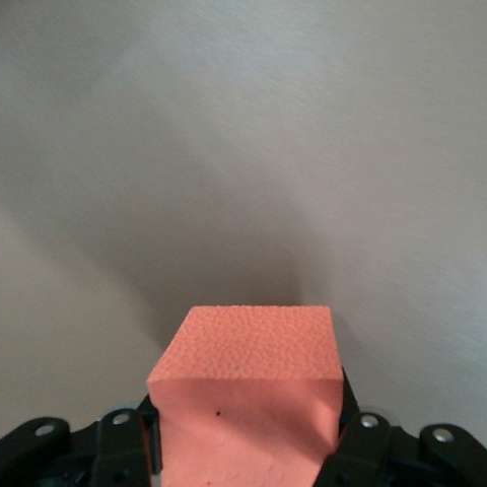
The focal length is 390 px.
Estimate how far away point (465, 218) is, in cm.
18.3
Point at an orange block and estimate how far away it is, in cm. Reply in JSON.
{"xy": [245, 386], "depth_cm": 11.2}
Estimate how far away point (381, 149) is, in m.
0.181
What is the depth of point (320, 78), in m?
0.178
